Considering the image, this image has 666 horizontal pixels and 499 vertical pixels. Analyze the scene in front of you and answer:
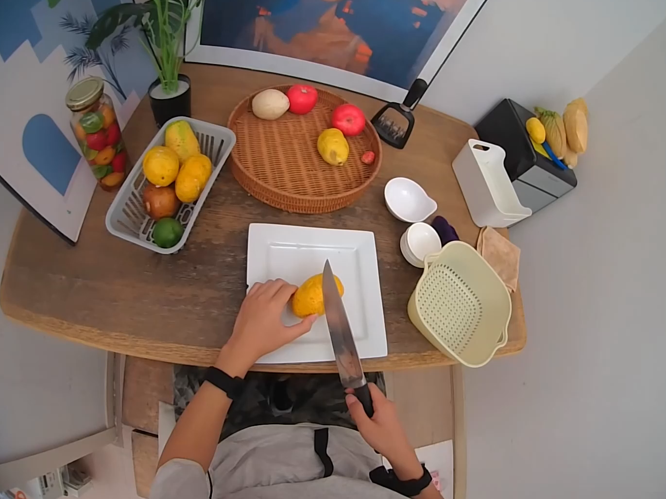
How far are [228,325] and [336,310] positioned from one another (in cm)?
18.3

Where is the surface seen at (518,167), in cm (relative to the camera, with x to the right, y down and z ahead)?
(56.5, -25.6, 76.0)

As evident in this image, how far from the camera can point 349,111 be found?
623 millimetres

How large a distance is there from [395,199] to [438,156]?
0.27m

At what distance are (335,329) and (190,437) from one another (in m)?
0.27

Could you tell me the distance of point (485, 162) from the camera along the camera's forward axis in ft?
2.55

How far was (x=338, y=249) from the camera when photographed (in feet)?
1.81

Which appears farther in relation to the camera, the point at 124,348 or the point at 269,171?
the point at 269,171

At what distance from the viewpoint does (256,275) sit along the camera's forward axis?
48.4cm

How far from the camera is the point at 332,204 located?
0.57m

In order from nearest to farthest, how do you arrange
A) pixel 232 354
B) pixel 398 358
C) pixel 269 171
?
pixel 232 354 < pixel 398 358 < pixel 269 171

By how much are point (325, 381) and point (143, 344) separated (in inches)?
15.39

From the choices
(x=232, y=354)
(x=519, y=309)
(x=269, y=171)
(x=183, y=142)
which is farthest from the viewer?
(x=519, y=309)

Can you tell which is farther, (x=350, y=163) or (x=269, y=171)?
(x=350, y=163)

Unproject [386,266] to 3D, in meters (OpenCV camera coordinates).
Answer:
(0.107, 0.034, 0.588)

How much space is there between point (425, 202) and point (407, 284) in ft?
0.61

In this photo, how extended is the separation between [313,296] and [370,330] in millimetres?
133

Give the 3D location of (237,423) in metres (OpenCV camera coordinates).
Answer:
(-0.177, 0.311, 0.452)

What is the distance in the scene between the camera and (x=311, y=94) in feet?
2.04

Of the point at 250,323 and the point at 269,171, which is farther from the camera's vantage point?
the point at 269,171

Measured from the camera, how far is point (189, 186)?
43.8 cm

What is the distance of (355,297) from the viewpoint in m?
0.53

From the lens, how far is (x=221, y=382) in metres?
0.36
